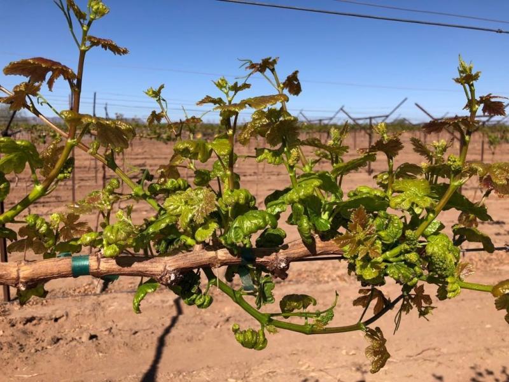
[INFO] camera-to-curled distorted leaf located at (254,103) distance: 28 in
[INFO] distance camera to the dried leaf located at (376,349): 33 in
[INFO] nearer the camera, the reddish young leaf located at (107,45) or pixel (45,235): the reddish young leaf located at (107,45)
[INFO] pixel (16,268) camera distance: 30 in
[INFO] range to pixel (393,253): 31 in
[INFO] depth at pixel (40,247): 34 in
